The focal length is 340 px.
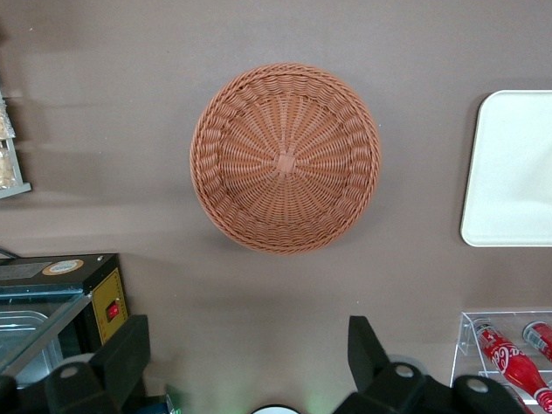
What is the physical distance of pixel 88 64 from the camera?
0.539m

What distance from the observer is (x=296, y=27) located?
52.3 cm

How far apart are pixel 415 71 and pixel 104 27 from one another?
49.0cm

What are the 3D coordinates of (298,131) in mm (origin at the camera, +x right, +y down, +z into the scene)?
(36, -122, 549)

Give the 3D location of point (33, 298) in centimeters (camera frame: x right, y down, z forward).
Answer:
(-36.1, 13.6, 49.9)

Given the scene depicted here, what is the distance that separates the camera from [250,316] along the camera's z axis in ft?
2.140

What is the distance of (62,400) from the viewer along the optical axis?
91 millimetres

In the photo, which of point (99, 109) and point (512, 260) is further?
point (512, 260)

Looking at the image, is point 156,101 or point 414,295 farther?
point 414,295

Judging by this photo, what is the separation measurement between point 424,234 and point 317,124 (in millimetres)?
277

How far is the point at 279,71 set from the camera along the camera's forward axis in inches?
19.25

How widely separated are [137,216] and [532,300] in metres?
0.752

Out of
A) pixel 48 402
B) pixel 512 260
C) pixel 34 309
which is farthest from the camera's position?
pixel 512 260

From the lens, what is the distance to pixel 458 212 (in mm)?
595

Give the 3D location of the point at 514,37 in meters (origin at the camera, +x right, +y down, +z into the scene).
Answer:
(0.366, -0.260, 0.523)

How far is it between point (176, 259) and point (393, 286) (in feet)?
1.335

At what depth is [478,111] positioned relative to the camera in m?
0.550

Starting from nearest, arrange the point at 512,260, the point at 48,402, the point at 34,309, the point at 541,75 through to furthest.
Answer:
the point at 48,402 < the point at 34,309 < the point at 541,75 < the point at 512,260

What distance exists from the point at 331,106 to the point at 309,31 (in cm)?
12.0

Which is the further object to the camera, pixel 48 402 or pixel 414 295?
pixel 414 295

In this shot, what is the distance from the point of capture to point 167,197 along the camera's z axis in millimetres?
592

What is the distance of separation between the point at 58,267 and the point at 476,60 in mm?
754

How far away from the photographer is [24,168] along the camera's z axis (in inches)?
22.87
